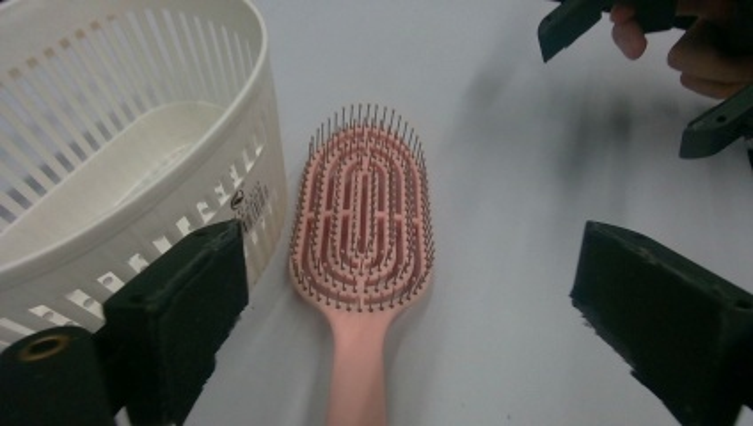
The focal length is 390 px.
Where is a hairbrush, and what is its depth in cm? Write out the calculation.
Location: (361, 242)
Endpoints: (290, 265), (430, 265)
Apparent span = 430 - 290 = 140 px
Real span ≈ 7.0 cm
Distance from the camera = focal length · real span / apparent span = 390 · 7.0 / 140 = 19.5 cm
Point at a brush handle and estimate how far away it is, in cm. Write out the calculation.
Location: (356, 409)
Endpoints: (333, 368), (383, 369)
Apparent span = √((383 - 333)² + (369 - 368)²) = 50 px
Real span ≈ 2.0 cm
Distance from the camera = focal length · real span / apparent span = 390 · 2.0 / 50 = 15.6 cm
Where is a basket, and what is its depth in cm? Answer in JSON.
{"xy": [142, 149], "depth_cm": 22.3}
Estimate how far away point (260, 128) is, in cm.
14.1
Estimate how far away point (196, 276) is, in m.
0.07
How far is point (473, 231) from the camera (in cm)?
22.3
